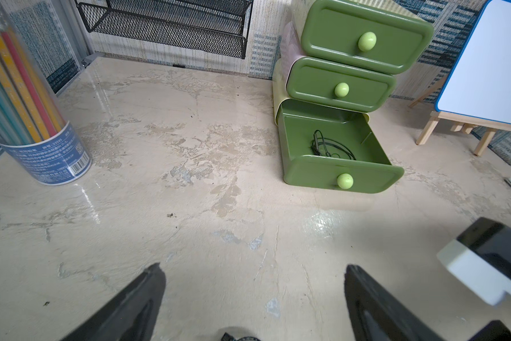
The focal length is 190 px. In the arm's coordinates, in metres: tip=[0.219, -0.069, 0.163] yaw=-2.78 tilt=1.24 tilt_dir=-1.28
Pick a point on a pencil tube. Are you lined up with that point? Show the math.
Pencil tube: at (42, 127)
Going straight down, the gripper lands at: (228, 320)
Offset right in the picture ≈ -0.229 m
Offset up in the picture ≈ 0.147 m
Picture right, in the arm's axes = (cos(yaw), sin(yaw)) = (cos(-2.78), sin(-2.78)) = (-0.935, -0.354)
Picture up, in the arm's axes = (-sin(yaw), cos(yaw)) = (0.354, -0.935)
Move = offset right × picture right + offset up × picture up = -0.229 × (-0.935, -0.354) + 0.147 × (0.354, -0.935) = (0.266, -0.056) m
Goal = tip + move = (0.219, -0.069) + (0.266, -0.056) = (0.485, -0.125) m
Distance to move = √(0.266² + (-0.056)²) = 0.272 m
Lined up (within 0.02 m)? 0.272 ≥ 0.02, so no
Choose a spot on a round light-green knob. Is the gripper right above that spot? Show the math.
Round light-green knob: at (368, 39)
Going straight down, the gripper lands at: (228, 320)
Offset right in the picture ≈ 0.158 m
Offset up in the picture ≈ 0.287 m
Picture right, in the arm's axes = (cos(yaw), sin(yaw)) = (cos(-2.78), sin(-2.78)) = (-0.935, -0.354)
Picture up, in the arm's axes = (-sin(yaw), cos(yaw)) = (0.354, -0.935)
Move = offset right × picture right + offset up × picture up = 0.158 × (-0.935, -0.354) + 0.287 × (0.354, -0.935) = (-0.046, -0.324) m
Goal = tip + move = (0.219, -0.069) + (-0.046, -0.324) = (0.173, -0.393) m
Distance to move = √((-0.046)² + (-0.324)²) = 0.327 m
Lined up (within 0.02 m)? 0.327 ≥ 0.02, so no
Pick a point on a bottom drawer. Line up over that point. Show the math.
Bottom drawer: at (309, 170)
Going straight down, the gripper lands at: (228, 320)
Offset right in the picture ≈ 0.107 m
Offset up in the picture ≈ 0.175 m
Picture right, in the arm's axes = (cos(yaw), sin(yaw)) = (cos(-2.78), sin(-2.78)) = (-0.935, -0.354)
Picture up, in the arm's axes = (-sin(yaw), cos(yaw)) = (0.354, -0.935)
Move = offset right × picture right + offset up × picture up = 0.107 × (-0.935, -0.354) + 0.175 × (0.354, -0.935) = (-0.038, -0.202) m
Goal = tip + move = (0.219, -0.069) + (-0.038, -0.202) = (0.181, -0.271) m
Distance to move = √((-0.038)² + (-0.202)²) = 0.206 m
Lined up before moving (within 0.02 m)? 0.206 ≥ 0.02, so no
